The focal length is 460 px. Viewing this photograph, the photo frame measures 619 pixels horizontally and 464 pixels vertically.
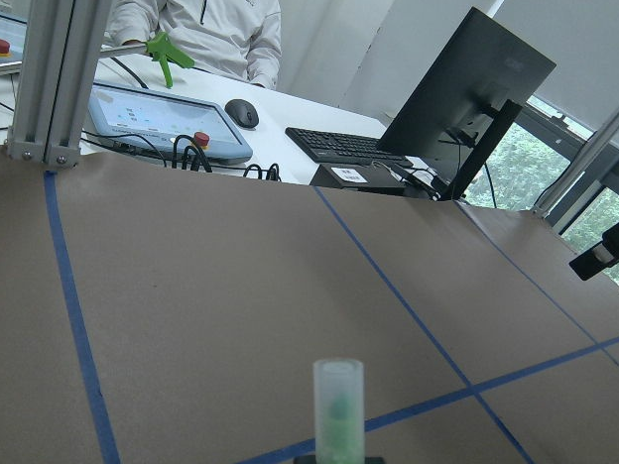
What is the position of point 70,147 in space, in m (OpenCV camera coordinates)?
(-0.260, -0.092, 0.501)

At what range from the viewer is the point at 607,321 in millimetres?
898

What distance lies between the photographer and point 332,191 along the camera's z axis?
0.786 m

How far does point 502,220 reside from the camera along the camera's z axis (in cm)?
109.8

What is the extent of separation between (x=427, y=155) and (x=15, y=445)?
989 mm

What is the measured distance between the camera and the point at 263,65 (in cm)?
184.3

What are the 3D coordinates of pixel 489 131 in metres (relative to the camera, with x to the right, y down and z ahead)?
(0.430, -0.240, 1.103)

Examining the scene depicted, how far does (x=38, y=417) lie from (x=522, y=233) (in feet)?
3.445

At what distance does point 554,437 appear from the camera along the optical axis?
53.3cm

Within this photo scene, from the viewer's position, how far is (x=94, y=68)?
464 mm

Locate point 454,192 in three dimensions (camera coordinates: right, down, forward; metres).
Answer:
(0.367, -0.099, 1.165)

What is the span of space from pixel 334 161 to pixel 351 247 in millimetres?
558

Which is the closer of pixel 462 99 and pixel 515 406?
pixel 515 406

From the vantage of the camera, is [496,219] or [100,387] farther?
[496,219]

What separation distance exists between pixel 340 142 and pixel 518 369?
822 millimetres

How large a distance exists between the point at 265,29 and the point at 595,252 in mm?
1657

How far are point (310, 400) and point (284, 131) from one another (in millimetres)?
893

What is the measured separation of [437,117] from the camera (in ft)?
3.310

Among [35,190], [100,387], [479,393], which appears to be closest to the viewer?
[100,387]

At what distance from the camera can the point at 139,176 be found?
1.845ft

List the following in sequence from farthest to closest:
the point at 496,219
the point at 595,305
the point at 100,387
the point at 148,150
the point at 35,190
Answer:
the point at 496,219
the point at 595,305
the point at 148,150
the point at 35,190
the point at 100,387

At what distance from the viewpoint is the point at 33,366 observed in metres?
0.324
